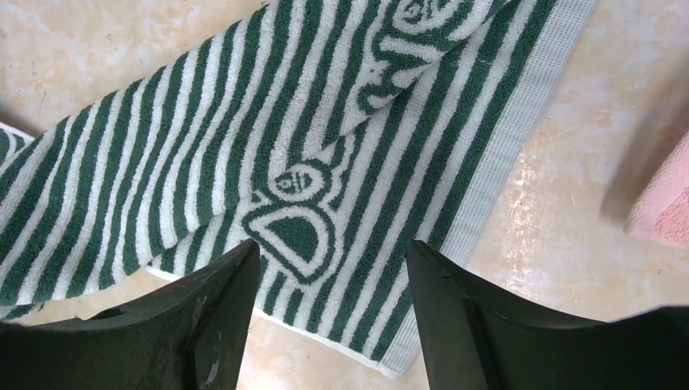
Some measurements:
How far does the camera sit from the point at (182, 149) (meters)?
About 0.220 meters

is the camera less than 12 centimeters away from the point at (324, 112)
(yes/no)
No

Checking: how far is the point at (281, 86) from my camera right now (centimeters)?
About 20.1 centimeters

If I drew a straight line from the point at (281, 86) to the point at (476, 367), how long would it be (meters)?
About 0.173 meters

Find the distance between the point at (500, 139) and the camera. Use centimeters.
About 19.1 centimeters

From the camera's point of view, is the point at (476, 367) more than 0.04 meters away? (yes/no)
Yes

